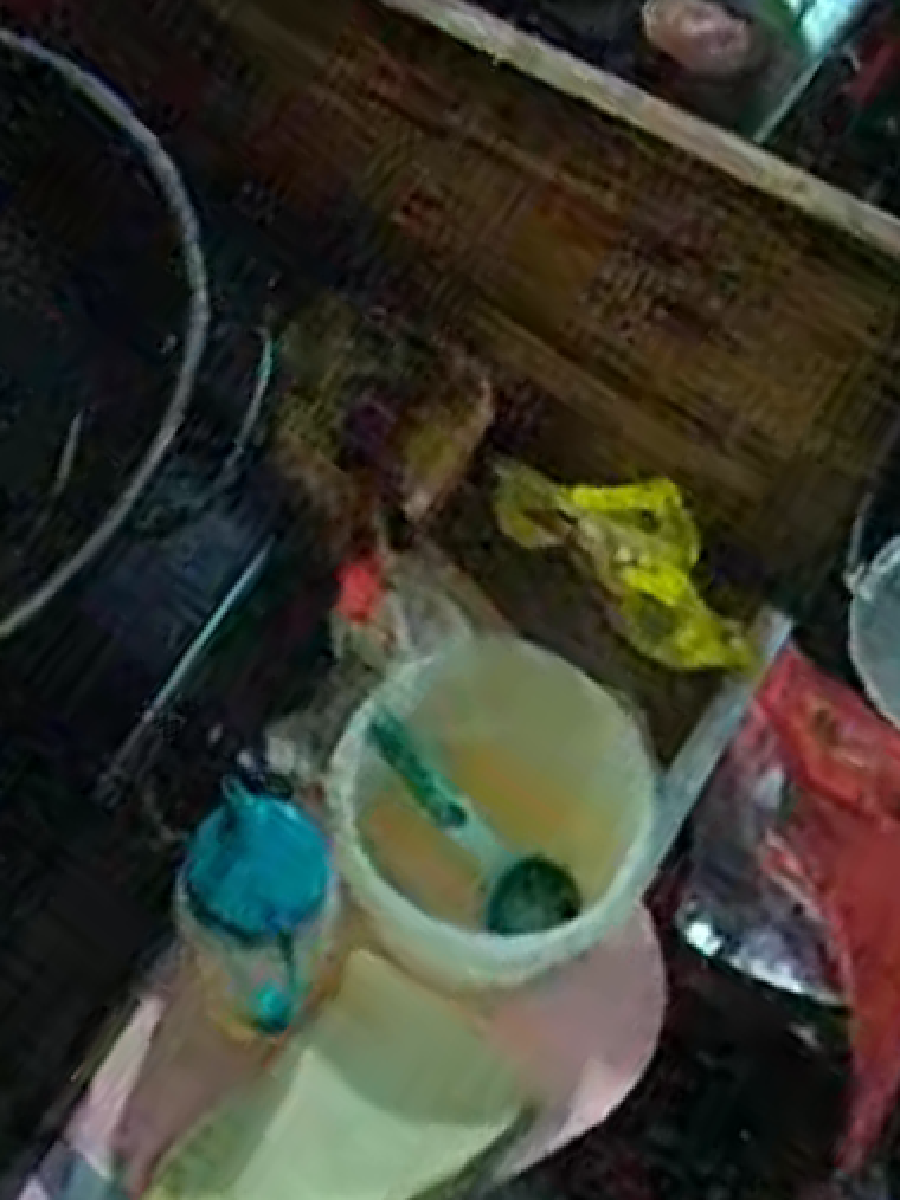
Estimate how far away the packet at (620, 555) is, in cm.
76.8
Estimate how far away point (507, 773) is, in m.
0.650
